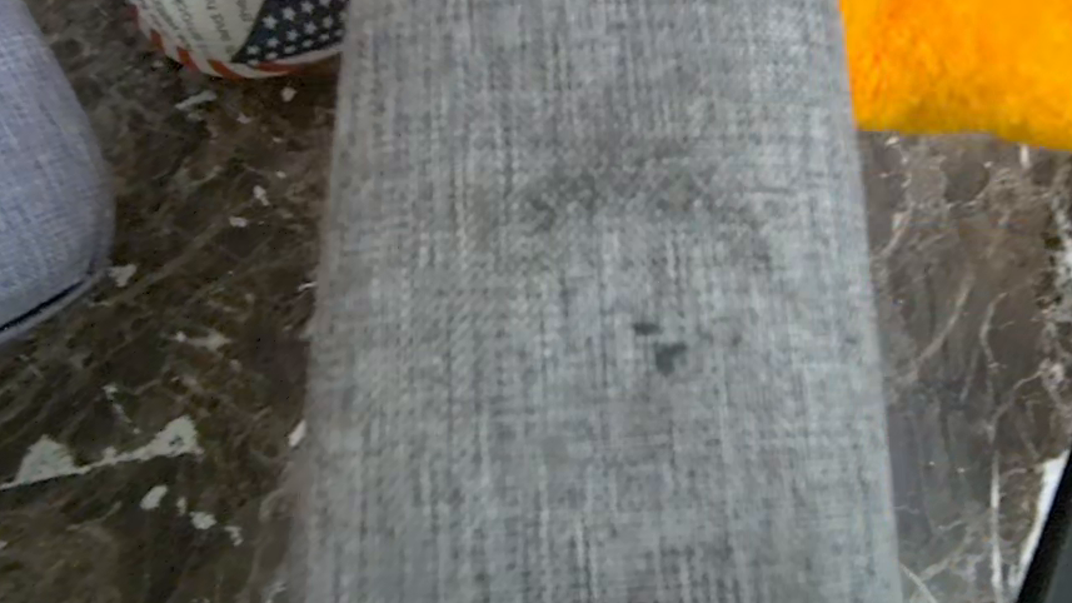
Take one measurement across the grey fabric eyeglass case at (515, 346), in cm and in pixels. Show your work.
Real span: about 5.6 cm
Edges: (310, 346), (878, 346)
Span in the image = 878 - 310 = 568 px
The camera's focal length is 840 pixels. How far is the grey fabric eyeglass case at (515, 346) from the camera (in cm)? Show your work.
Depth = focal length * real span / span in the image = 840 * 5.6 / 568 = 8.3 cm
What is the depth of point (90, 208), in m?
0.158
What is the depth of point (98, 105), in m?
0.185
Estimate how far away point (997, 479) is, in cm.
23.9
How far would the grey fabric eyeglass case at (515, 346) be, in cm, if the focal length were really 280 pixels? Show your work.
Depth = focal length * real span / span in the image = 280 * 5.6 / 568 = 2.8 cm
